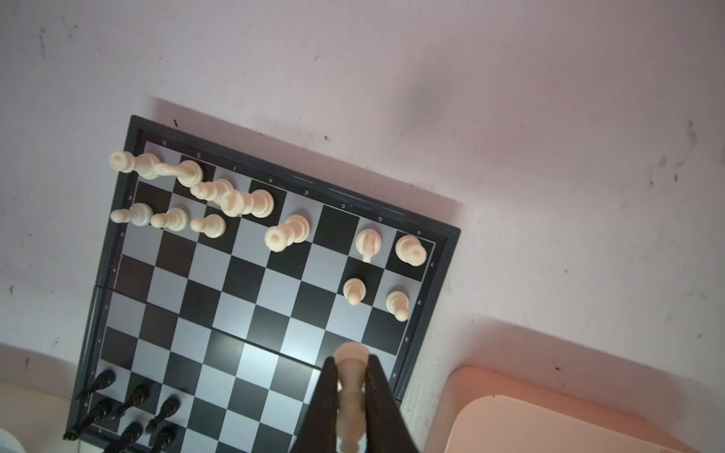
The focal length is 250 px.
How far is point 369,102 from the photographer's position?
19.3cm

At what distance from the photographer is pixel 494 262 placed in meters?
0.195

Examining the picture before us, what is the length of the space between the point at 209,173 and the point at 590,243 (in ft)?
0.938

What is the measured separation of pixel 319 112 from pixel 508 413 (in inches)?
10.55

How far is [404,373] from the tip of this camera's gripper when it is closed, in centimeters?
11.0

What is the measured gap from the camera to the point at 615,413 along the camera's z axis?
0.194 metres

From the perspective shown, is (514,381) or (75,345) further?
(75,345)

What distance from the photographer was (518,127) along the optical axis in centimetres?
18.7

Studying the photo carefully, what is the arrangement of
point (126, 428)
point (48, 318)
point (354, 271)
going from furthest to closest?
1. point (48, 318)
2. point (126, 428)
3. point (354, 271)

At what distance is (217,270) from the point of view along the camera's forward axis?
0.622ft

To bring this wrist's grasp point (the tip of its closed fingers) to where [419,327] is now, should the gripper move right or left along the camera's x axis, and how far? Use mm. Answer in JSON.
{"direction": "right", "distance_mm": 50}

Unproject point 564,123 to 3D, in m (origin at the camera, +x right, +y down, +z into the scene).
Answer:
(0.156, -0.070, 0.185)

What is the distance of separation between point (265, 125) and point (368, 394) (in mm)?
187

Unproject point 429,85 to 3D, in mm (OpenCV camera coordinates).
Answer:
(59, -98, 189)

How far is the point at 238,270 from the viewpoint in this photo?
188mm

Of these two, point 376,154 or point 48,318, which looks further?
point 48,318

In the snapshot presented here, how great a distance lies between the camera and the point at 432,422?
0.208m

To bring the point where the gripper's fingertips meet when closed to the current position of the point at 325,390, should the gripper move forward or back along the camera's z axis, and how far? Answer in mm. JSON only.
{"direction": "back", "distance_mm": 19}

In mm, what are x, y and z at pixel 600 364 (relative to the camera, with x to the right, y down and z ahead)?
(194, 101, 196)

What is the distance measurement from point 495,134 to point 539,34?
0.070 m

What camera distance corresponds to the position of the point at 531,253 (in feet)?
0.634

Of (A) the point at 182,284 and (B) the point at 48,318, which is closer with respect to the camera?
(A) the point at 182,284

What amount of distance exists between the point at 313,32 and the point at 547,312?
26.9cm

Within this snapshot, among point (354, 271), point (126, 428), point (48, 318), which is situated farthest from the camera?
point (48, 318)

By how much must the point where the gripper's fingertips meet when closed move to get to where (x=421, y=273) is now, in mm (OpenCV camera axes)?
(52, -19, 85)

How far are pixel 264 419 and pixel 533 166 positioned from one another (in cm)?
27.2

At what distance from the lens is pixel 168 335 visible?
197mm
